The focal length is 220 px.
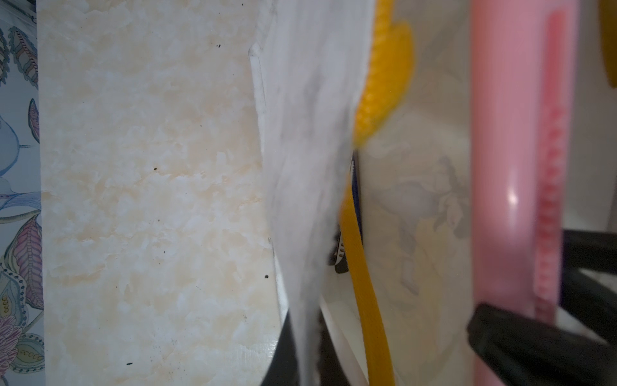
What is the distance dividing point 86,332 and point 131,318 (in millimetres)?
63

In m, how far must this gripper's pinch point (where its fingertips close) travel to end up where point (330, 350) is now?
0.031

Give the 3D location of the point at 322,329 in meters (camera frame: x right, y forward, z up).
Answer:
(0.006, 0.074, -0.045)

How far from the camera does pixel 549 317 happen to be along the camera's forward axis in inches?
2.46

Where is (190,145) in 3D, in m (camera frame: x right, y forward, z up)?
(-0.149, 0.280, 0.052)

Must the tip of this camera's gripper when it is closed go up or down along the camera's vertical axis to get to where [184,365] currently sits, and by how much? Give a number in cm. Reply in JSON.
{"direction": "down", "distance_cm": 15.7}

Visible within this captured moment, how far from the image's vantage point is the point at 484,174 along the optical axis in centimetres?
6.4

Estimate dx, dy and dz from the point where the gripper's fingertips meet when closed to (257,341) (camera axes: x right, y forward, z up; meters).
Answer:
(-0.060, 0.172, -0.126)

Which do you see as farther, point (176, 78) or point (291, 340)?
point (176, 78)

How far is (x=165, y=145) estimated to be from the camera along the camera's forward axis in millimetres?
282

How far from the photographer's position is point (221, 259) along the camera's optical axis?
0.895 ft

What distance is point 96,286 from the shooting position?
28.0cm

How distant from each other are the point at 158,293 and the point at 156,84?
25.4 centimetres

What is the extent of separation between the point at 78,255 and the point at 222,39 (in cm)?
32.5

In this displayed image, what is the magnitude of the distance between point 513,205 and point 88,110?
42.9 cm

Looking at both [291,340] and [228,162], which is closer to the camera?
[291,340]

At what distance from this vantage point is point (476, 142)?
0.065 metres

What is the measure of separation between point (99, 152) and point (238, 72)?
0.210 metres

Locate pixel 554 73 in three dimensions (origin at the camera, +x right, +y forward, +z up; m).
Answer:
(0.067, 0.058, 0.029)

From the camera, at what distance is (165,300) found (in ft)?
0.902

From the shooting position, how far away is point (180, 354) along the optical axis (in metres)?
0.272

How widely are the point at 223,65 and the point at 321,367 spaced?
12.41 inches

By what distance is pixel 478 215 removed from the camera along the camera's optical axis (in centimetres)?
6.7

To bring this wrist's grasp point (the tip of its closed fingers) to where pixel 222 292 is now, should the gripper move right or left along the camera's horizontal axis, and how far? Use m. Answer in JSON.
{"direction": "left", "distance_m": 0.104}

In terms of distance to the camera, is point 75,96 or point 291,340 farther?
point 75,96
